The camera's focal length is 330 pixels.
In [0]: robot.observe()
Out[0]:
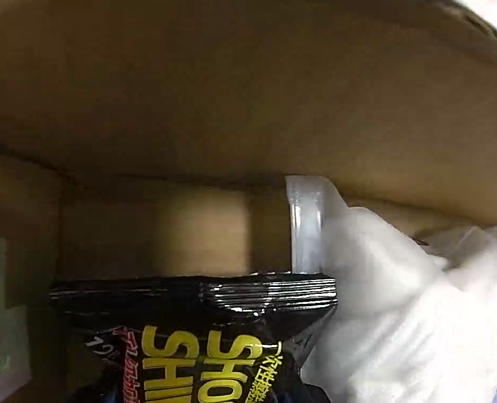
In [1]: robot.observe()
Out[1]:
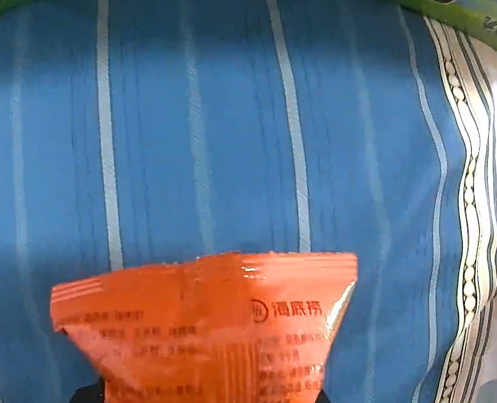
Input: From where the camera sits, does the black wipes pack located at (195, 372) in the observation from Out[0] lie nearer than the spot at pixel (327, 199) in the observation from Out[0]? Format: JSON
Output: {"value": true}
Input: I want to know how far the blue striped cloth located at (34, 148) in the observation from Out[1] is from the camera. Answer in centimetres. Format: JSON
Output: {"value_cm": 8.6}
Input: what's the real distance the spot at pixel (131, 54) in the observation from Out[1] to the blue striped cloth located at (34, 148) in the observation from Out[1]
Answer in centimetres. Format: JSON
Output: {"value_cm": 4.3}
